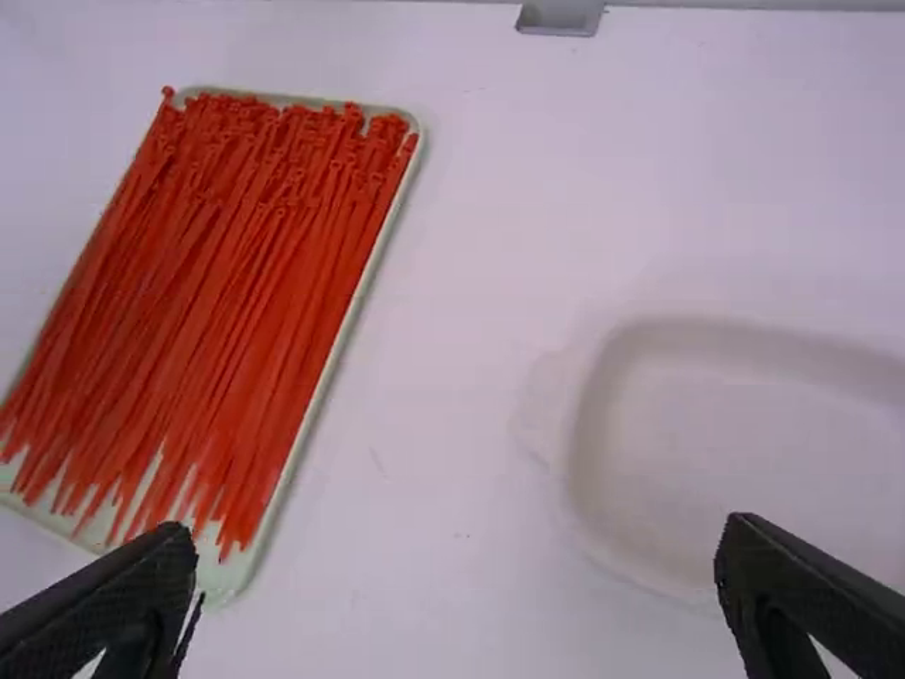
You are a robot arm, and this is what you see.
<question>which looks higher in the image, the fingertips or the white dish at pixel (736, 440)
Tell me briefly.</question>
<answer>The white dish at pixel (736, 440) is higher in the image.</answer>
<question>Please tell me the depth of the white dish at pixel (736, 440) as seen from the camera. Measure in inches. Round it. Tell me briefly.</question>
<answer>Looks like 12 inches.</answer>
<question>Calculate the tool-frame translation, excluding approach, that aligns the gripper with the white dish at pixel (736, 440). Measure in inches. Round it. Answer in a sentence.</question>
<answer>In the gripper's own frame, pointing the fingers straight at the white dish at pixel (736, 440) calls for a shift of 6 inches right and 4 inches down.</answer>
